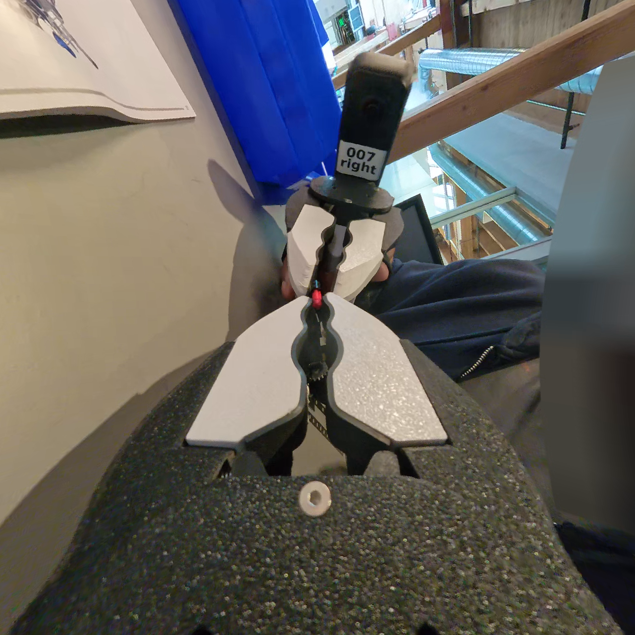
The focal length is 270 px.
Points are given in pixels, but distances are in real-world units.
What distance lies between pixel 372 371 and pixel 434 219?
137.15 inches

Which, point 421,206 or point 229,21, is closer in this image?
point 229,21

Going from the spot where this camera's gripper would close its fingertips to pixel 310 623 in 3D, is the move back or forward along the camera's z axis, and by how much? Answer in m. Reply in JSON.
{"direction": "back", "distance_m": 0.107}

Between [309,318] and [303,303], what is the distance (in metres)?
0.01

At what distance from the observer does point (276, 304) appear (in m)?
0.24

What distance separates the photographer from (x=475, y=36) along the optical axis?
442.1 centimetres

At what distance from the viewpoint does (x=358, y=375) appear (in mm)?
81

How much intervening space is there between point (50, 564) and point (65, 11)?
0.21 m

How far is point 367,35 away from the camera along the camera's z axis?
487.1cm

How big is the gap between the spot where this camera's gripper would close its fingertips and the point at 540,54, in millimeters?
2002

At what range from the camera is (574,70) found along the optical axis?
4.330ft

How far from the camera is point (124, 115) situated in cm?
12.6

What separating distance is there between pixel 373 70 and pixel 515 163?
405.0 centimetres

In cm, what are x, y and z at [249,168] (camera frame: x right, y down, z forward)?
(-7.1, -15.5, 27.8)

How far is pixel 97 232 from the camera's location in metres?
0.11

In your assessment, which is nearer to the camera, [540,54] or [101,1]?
[101,1]

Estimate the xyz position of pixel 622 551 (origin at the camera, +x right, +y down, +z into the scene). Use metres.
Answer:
(0.220, 0.169, 0.192)

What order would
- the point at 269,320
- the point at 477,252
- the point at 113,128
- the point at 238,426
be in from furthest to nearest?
1. the point at 477,252
2. the point at 113,128
3. the point at 269,320
4. the point at 238,426

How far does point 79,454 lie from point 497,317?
0.36m

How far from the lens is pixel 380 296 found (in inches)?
15.26

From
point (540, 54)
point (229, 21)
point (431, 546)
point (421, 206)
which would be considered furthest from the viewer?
point (540, 54)

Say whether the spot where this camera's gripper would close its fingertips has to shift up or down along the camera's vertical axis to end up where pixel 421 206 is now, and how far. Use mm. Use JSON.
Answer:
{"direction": "up", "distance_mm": 332}

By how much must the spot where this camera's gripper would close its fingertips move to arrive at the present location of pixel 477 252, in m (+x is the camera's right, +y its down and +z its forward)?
(2.943, -1.189, 4.768)

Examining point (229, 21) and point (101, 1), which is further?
point (229, 21)

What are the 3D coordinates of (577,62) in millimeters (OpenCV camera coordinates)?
(1268, -1246, 1299)

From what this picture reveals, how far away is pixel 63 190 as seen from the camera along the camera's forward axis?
0.10m

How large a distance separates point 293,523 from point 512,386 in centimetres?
30.6
